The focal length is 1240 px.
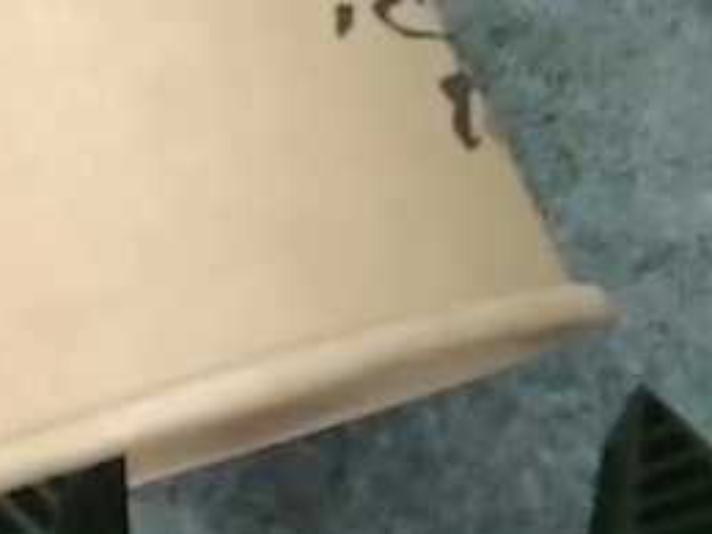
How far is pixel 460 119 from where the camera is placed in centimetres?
10.6

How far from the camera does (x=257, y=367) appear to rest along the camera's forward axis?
0.288 feet

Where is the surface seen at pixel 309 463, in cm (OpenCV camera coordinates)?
(-0.6, 2.6, 16.5)

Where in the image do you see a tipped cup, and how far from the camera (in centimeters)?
[114, 72], 9.6 centimeters

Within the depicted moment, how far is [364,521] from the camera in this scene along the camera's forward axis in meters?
0.17

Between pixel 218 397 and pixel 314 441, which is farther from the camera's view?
pixel 314 441

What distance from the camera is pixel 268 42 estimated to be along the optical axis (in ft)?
0.32

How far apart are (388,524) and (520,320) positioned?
0.252 feet

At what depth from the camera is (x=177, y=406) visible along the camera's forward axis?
8.7 centimetres

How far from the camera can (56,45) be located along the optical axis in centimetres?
9.8

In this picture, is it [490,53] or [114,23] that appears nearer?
[114,23]

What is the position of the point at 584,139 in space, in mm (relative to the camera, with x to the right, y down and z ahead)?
(31, -17, 171)

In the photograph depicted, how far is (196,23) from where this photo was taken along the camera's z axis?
0.10 m

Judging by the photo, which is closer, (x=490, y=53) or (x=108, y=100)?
(x=108, y=100)

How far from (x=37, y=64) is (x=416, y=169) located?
0.03 meters

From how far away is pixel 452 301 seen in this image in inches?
3.68

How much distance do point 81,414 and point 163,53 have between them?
29mm

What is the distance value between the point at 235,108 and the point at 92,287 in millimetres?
18
